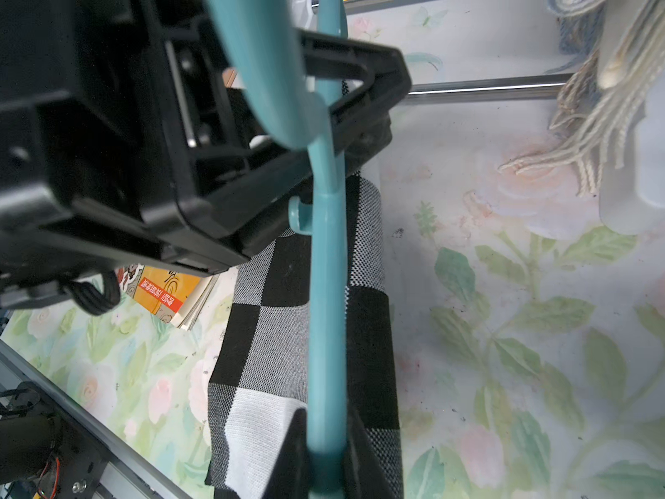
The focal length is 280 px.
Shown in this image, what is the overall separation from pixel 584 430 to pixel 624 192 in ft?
0.57

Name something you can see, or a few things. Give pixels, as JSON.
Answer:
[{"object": "teal plastic hanger", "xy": [326, 302]}]

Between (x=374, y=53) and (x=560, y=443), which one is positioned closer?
(x=374, y=53)

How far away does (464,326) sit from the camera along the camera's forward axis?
25.5cm

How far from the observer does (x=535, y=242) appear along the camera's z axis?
0.27 m

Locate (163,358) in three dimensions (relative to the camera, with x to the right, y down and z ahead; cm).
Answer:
(-20.2, 12.1, 32.0)

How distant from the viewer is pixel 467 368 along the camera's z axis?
0.797ft

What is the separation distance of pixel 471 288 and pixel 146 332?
0.38m

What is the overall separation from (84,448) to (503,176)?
1.757 ft

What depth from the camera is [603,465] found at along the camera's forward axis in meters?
0.20

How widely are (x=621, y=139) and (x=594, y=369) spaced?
0.17 meters

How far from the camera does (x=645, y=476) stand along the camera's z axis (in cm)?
19.6

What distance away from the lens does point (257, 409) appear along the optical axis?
0.17 meters

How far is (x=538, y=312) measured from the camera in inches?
9.63

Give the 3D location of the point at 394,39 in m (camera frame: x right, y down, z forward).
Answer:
(0.084, -0.271, 0.404)

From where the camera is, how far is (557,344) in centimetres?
23.3

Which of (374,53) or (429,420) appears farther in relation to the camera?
(429,420)

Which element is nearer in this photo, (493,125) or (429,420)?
(429,420)
